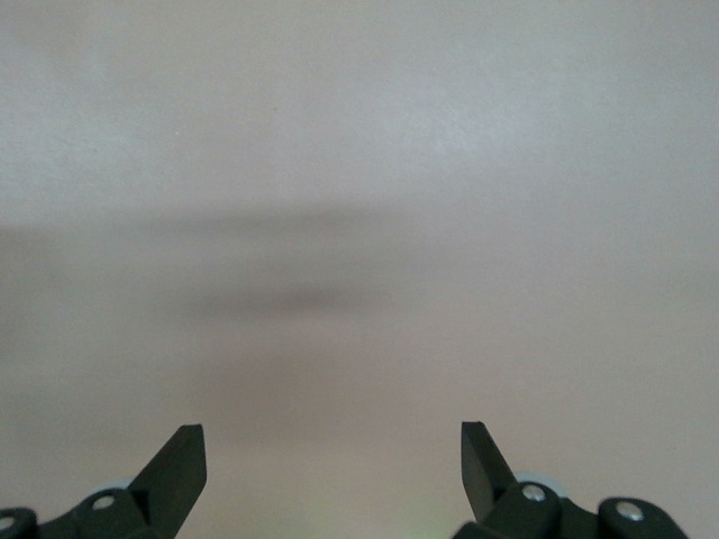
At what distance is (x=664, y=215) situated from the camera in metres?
0.529

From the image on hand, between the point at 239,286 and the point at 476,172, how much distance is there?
1.115ft

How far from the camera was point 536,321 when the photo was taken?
0.573 meters

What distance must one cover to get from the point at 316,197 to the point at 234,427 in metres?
0.356

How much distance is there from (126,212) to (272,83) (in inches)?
9.97

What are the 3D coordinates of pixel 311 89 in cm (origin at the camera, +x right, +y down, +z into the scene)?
(-6.0, -21.6, 51.3)

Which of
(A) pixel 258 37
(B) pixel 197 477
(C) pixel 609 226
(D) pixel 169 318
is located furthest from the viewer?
(D) pixel 169 318

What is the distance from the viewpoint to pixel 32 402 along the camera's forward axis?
0.634 metres

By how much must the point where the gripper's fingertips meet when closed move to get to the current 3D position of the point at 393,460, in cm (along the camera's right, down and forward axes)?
(5.7, 21.9, 47.2)

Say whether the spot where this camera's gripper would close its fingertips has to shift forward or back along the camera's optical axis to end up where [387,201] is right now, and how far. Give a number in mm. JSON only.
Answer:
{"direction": "forward", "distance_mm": 381}

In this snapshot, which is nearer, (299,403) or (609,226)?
(609,226)

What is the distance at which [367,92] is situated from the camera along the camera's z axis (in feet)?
1.678

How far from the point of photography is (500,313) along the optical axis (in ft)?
1.887

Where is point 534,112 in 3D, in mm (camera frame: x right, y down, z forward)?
(202, -186, 508)

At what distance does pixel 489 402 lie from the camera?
607 millimetres

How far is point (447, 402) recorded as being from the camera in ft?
2.001

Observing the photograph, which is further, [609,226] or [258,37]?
[609,226]

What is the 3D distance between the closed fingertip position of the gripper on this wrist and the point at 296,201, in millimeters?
420

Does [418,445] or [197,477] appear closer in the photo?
[197,477]

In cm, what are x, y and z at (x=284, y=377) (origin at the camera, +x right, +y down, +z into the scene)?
(-10.9, 15.0, 61.2)

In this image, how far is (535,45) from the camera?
1.606 ft

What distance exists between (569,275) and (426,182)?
22.1cm

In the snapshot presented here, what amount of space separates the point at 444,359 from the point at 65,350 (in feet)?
1.760

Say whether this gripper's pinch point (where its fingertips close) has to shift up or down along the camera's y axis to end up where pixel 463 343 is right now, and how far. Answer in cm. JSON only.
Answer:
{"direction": "down", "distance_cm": 3.8}

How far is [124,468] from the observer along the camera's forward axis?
25.91 inches

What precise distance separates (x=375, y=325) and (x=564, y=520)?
49.1 cm

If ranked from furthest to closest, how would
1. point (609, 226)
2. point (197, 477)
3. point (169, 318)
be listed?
point (169, 318)
point (609, 226)
point (197, 477)
